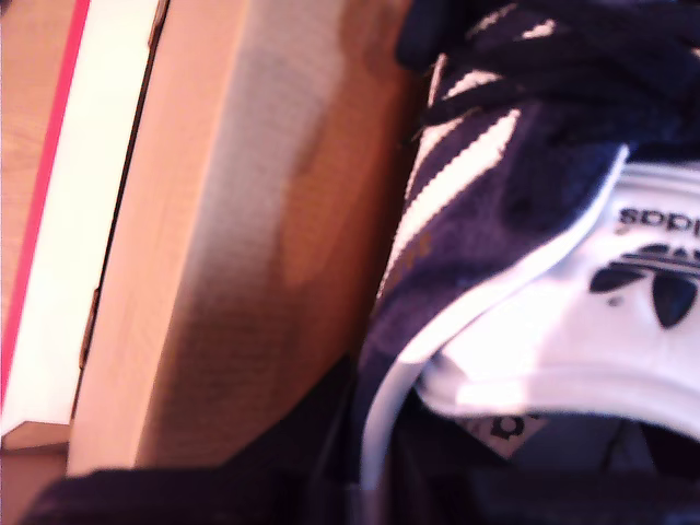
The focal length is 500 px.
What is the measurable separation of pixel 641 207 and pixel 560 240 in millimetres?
13

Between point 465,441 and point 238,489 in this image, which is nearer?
point 238,489

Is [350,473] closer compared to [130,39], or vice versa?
[350,473]

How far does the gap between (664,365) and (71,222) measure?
286 mm

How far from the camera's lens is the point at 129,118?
0.914 feet

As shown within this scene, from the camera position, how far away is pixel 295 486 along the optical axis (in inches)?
2.59

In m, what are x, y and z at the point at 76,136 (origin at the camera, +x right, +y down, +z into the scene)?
(-0.150, -0.068, 0.268)

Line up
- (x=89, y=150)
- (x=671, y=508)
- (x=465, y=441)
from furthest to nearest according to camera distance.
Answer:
(x=89, y=150) > (x=465, y=441) > (x=671, y=508)

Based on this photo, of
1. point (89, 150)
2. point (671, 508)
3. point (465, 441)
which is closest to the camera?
point (671, 508)

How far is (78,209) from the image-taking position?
27.3cm

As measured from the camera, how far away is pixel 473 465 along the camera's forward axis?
0.259 feet

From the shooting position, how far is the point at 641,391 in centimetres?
6.7

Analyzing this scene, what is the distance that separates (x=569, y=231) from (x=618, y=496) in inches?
1.34

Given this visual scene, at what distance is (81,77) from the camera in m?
0.266

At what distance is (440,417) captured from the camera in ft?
0.309

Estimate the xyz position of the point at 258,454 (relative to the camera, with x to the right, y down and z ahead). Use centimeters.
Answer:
(-1.6, 3.2, 8.2)

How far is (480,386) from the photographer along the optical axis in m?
0.084

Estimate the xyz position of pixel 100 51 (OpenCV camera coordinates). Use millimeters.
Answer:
(-138, -113, 269)

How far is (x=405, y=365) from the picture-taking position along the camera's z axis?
8.9cm

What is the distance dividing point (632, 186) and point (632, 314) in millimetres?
19

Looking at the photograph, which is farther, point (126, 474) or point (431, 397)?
point (431, 397)

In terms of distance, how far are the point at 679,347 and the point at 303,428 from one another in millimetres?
61

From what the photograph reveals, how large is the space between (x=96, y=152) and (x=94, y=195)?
2.3cm
